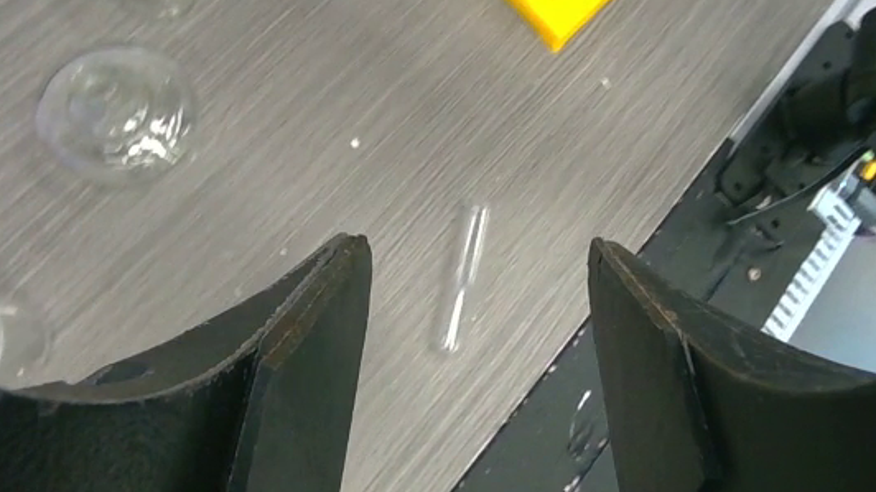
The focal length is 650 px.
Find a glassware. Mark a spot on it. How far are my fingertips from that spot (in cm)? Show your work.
Where the fingertips would meet: pixel (477, 249), depth: about 14.9 cm
Glassware: pixel (116, 112), depth: about 31.8 cm
Forward = object depth - fingertip depth = 31.8 - 14.9 = 16.9 cm
Right of the fingertips: about -18.3 cm
Down from the fingertips: about -4.7 cm
Total distance = sqrt(forward^2 + right^2 + down^2) = sqrt(16.9^2 + (-18.3)^2 + (-4.7)^2) = 25.3 cm
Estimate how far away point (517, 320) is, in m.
0.420
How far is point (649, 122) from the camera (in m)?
0.476
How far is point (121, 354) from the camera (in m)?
0.356
